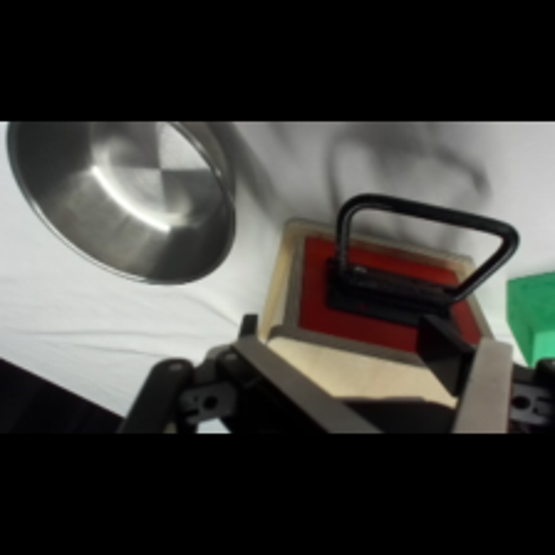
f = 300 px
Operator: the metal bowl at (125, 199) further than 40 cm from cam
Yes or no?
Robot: no
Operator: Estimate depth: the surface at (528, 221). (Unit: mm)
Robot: 204 mm
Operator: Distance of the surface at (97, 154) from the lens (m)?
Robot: 0.208 m
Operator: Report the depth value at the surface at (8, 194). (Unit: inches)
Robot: 9.7 in
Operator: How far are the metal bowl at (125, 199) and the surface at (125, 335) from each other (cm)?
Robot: 20.5 cm
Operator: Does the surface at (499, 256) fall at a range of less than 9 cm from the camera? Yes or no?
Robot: no
